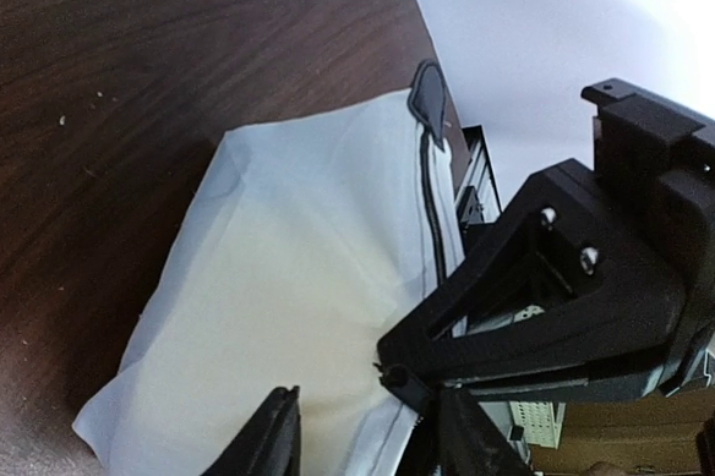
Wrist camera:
Question: Let me know the depth of the white pouch. Report lengths in cm. Return JSON.
Answer: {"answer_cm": 13.1}

Question: Does the white pouch sit on the left-hand side of the gripper in this picture? Return JSON.
Answer: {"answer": true}

Question: From the wrist camera's point of view, how high or low is the white pouch relative to the gripper's aim, in cm? Return JSON. Use signs: + is up.
Answer: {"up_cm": 1.5}

